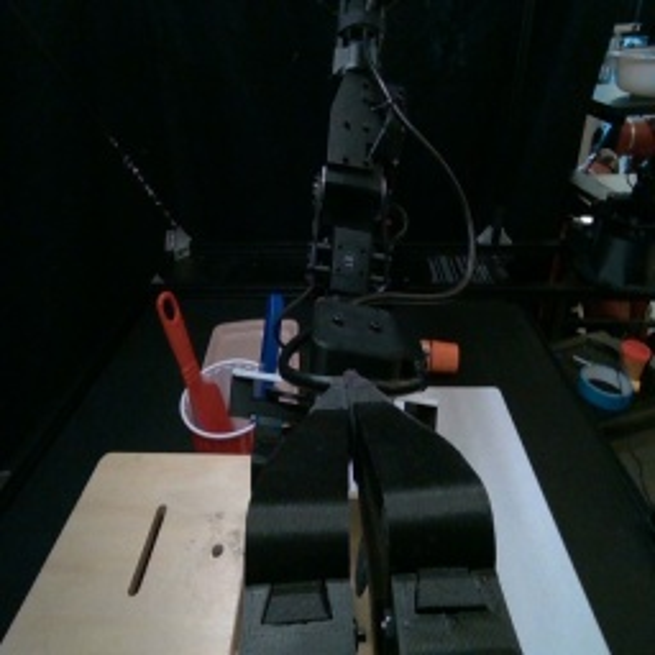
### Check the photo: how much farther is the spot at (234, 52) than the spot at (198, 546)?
52.6 cm

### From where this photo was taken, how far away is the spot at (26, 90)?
52.7 cm

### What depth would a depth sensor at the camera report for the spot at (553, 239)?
84.1 cm

